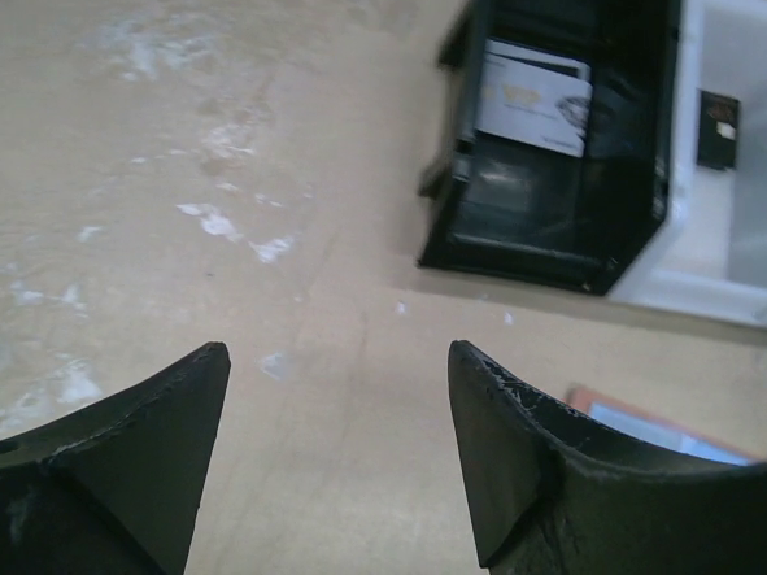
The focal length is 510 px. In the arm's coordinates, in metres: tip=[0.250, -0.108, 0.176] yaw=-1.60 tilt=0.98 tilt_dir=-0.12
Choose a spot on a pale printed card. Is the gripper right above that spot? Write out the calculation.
Pale printed card: pixel (534, 96)
Spot straight below the gripper: (312, 345)
Error right in the picture ≈ 0.144 m
Error up in the picture ≈ 0.164 m
Picture right, in the arm's axes = (cos(yaw), sin(yaw)) = (cos(-1.60), sin(-1.60)) = (-0.029, -1.000)
Picture up, in the arm's axes = (-sin(yaw), cos(yaw)) = (1.000, -0.029)
Move = error right · picture right + error up · picture up = 0.144 · (-0.029, -1.000) + 0.164 · (1.000, -0.029) = (0.160, -0.149) m
Goal = tip + move = (0.250, -0.108) + (0.160, -0.149) = (0.410, -0.257) m
Distance to move = √(0.160² + (-0.149)²) = 0.219 m
Lined up (within 0.02 m)? 0.219 ≥ 0.02, so no
